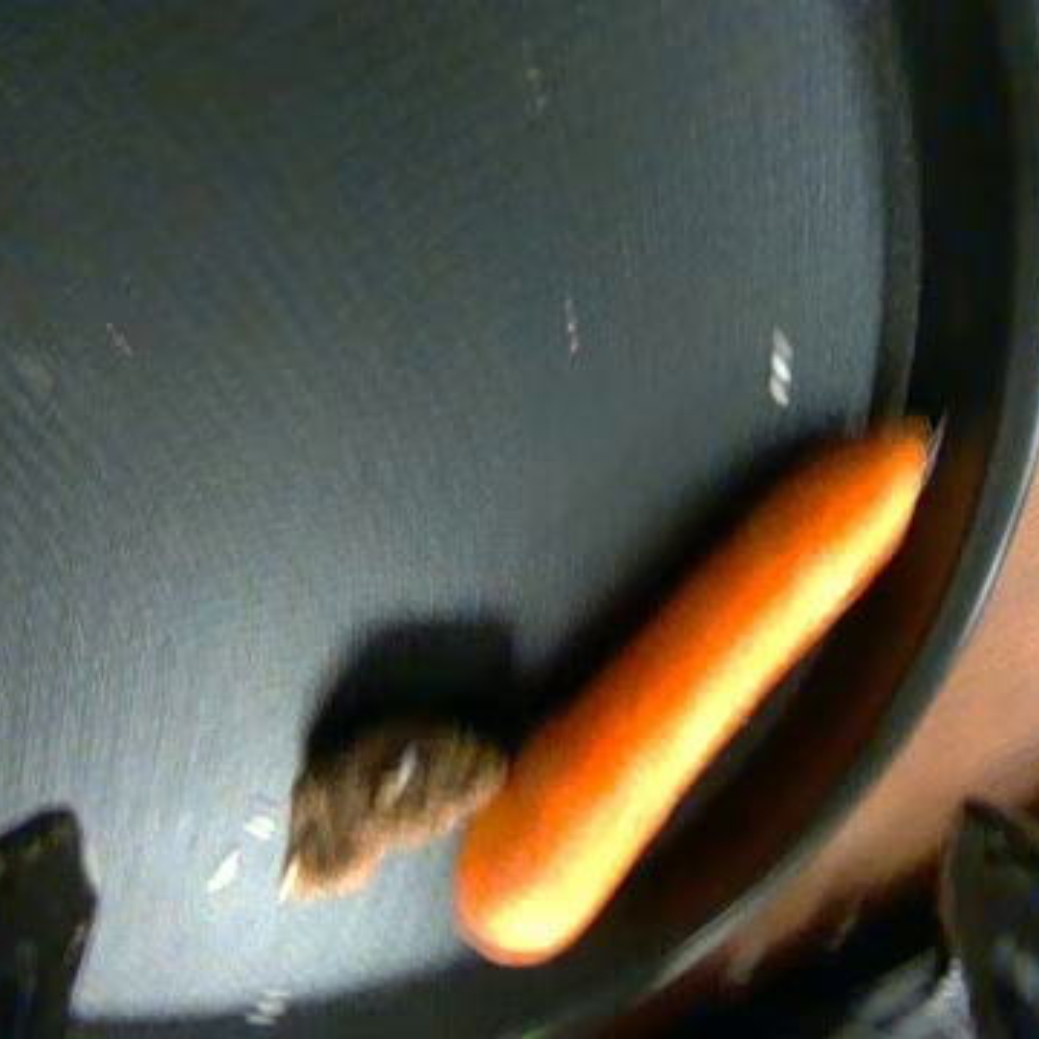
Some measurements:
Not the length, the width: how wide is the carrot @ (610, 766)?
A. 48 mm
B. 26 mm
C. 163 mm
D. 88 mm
B.
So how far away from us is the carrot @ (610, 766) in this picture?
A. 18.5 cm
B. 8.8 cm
A.
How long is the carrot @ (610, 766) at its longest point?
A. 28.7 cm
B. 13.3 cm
B.
